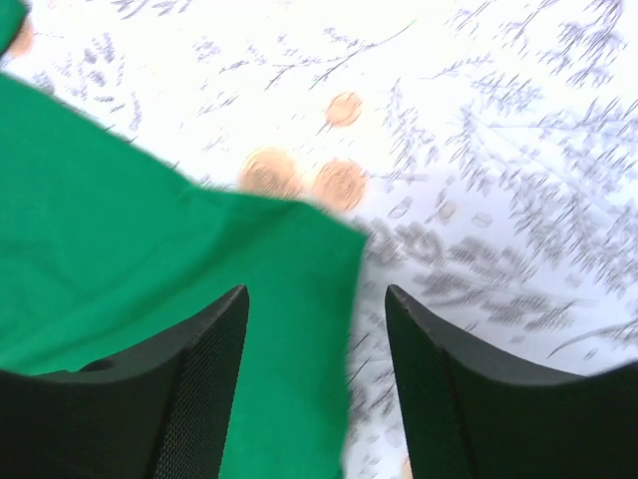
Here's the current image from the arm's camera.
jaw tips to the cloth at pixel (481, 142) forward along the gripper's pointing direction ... 72 mm
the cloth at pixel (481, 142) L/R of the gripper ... right
